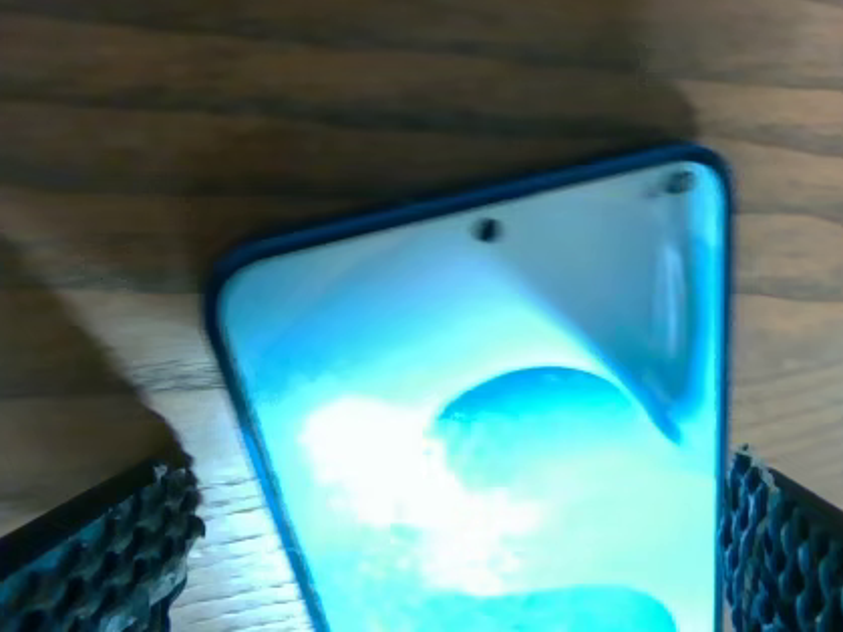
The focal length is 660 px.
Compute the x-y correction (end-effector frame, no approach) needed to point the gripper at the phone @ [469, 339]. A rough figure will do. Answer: Slide 0 cm to the right and 2 cm up.
